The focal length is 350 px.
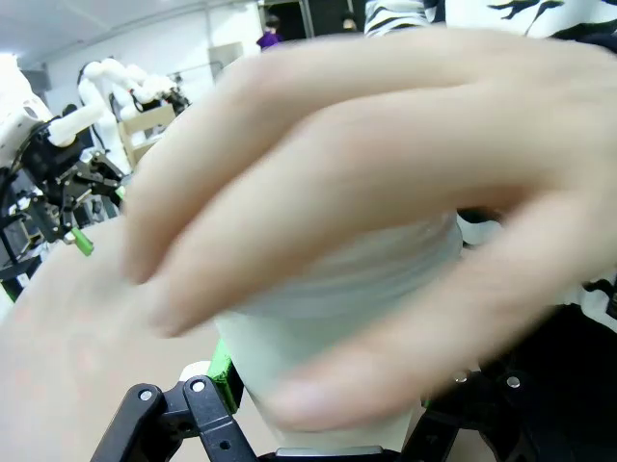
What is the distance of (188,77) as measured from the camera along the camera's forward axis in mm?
5351

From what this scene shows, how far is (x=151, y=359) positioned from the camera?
332 millimetres

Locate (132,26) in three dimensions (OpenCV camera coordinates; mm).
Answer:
(-3017, -3662, 4708)

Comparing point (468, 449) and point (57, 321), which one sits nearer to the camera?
point (468, 449)

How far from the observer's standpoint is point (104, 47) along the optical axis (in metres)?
4.688

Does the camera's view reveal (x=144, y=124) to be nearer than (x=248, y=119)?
No

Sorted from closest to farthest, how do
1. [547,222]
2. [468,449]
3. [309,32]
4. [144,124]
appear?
[547,222] < [468,449] < [144,124] < [309,32]

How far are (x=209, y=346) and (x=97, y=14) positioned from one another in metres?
5.269

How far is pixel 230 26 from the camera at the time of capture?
5239 mm

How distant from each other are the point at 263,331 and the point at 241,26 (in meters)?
6.528

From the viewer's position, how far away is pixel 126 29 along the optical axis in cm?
469.5

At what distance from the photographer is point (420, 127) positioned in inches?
2.21

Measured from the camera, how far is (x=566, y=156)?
0.063 meters

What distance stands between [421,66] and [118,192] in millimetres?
482

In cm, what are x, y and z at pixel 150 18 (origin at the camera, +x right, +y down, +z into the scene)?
(-269.5, -378.3, 474.7)

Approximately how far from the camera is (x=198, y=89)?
5.481 metres

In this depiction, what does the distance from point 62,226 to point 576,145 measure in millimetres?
471

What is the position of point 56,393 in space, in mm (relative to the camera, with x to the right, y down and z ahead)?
(-279, 171, 291)

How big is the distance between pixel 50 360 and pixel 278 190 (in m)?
0.458

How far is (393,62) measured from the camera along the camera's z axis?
0.064 metres

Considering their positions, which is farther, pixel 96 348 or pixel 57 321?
pixel 57 321

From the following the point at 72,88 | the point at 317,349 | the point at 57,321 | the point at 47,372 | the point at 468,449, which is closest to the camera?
the point at 317,349

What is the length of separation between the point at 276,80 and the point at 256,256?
0.116 feet
